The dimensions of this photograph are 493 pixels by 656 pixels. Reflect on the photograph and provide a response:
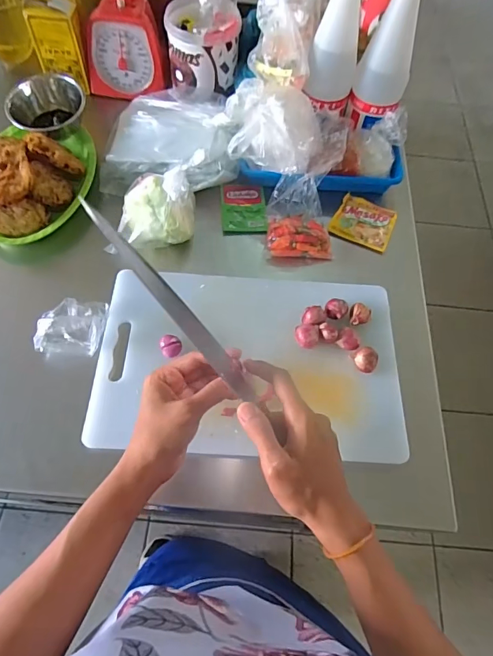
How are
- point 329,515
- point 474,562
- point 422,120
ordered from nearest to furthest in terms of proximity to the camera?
point 329,515 → point 474,562 → point 422,120

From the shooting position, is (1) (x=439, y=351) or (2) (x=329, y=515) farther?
(1) (x=439, y=351)

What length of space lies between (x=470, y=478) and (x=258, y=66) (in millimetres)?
1327

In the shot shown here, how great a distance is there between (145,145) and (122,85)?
197mm

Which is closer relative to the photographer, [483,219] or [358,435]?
[358,435]

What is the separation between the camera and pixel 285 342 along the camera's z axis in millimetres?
512

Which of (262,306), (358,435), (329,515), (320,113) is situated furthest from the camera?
(320,113)

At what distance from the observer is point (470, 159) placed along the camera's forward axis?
1.981m

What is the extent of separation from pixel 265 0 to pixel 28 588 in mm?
721

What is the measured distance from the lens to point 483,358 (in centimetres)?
146.5

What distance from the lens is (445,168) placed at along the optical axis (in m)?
1.990

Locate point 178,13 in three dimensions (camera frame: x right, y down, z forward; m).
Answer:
(-0.103, -0.473, 0.644)

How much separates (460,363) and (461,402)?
13.4 cm

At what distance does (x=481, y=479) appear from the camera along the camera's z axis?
1352mm

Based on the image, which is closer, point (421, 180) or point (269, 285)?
point (269, 285)

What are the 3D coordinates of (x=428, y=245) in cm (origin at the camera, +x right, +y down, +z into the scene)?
(77.1, -34.8, 181.4)

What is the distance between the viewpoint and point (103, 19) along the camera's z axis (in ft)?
2.132

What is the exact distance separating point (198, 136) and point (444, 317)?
118.4 cm

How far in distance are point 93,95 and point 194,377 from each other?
0.599m

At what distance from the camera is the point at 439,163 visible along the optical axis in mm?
1995

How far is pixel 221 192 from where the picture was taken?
2.142 ft

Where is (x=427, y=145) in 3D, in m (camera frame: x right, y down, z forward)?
(0.900, -0.909, 2.132)

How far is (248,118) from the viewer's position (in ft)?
1.919
